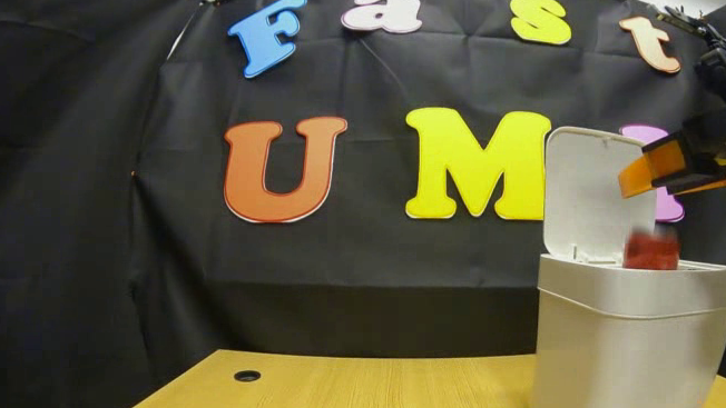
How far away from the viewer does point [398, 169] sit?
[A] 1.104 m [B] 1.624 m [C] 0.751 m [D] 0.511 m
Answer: C
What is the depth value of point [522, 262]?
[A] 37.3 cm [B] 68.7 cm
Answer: B
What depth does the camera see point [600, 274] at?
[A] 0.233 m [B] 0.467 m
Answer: A
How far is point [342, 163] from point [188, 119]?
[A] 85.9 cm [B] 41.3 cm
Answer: B
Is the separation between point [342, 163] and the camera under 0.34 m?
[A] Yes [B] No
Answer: B
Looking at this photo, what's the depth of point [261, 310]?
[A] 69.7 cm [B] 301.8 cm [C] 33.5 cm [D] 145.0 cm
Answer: A
